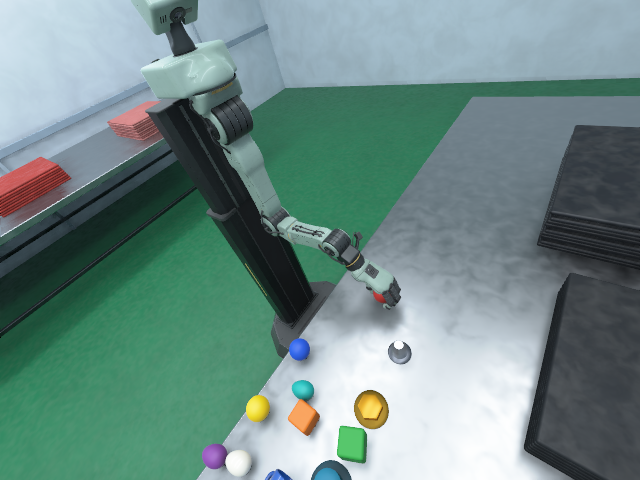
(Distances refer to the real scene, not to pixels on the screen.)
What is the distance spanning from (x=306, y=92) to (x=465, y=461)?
593.2 cm

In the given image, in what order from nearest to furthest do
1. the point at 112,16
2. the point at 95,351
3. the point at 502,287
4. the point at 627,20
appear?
1. the point at 502,287
2. the point at 95,351
3. the point at 627,20
4. the point at 112,16

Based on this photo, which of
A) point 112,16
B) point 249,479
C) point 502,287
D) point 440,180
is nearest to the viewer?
point 249,479

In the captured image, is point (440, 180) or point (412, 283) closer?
point (412, 283)

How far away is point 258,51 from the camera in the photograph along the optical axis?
5308 mm

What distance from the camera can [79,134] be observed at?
3.63 meters

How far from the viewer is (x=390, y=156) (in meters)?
3.20

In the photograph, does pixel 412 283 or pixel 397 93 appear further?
pixel 397 93

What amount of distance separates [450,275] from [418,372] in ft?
1.20

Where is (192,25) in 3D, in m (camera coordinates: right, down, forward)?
(-1.929, -3.246, 4.283)

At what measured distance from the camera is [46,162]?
9.011ft

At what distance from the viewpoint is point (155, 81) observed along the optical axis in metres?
0.74

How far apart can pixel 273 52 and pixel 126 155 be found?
409.8cm

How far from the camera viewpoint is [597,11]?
294.5 centimetres

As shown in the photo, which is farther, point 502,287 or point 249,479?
point 502,287

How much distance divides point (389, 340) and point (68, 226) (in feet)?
15.27

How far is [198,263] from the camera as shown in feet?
8.91

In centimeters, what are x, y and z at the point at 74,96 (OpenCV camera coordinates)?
(-303.6, -177.5, 350.0)

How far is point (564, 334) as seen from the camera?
697 millimetres

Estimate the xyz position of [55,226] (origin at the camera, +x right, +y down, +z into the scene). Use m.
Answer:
(-3.371, -0.172, 3.606)

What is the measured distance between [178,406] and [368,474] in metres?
1.58

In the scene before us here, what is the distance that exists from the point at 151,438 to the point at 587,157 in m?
2.56

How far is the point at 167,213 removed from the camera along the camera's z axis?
353.1 centimetres
